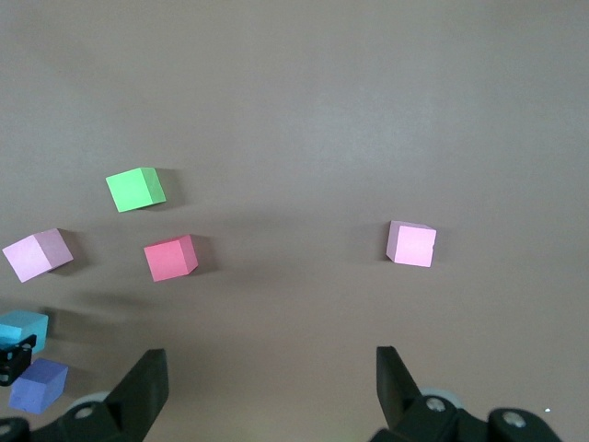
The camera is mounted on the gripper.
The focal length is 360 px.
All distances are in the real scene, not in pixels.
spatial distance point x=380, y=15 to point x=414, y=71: 4.1 in
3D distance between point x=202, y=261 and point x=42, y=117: 14.4 in
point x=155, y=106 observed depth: 23.5 in
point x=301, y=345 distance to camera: 26.1 in
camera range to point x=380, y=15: 22.5 in
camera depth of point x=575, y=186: 23.9 in
